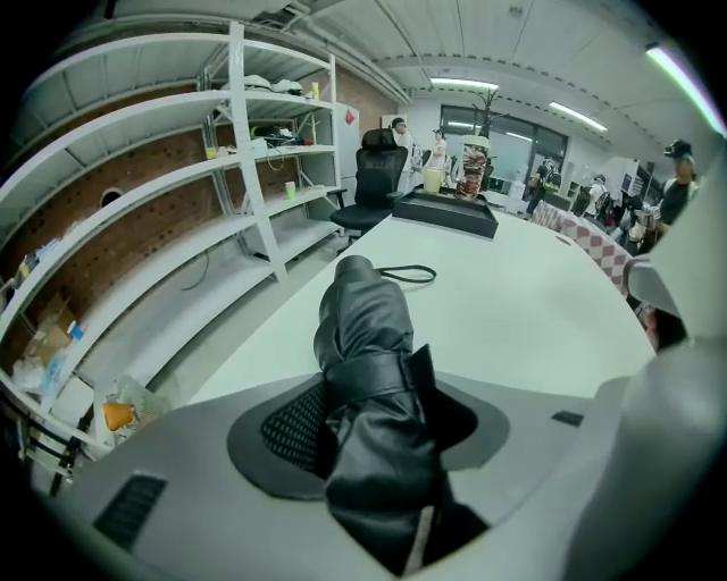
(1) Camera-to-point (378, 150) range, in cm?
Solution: approx. 131.7 centimetres
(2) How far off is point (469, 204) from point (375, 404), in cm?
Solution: approx. 55.1 centimetres
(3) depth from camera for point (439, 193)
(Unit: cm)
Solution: approx. 49.4 centimetres
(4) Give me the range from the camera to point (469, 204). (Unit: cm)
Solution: approx. 42.7 centimetres
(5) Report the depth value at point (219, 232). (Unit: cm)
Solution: approx. 89.4 centimetres
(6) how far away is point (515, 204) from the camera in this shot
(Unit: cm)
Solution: approx. 335.6 centimetres
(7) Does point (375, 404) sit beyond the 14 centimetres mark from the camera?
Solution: nope
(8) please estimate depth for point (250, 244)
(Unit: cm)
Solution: approx. 153.1 centimetres
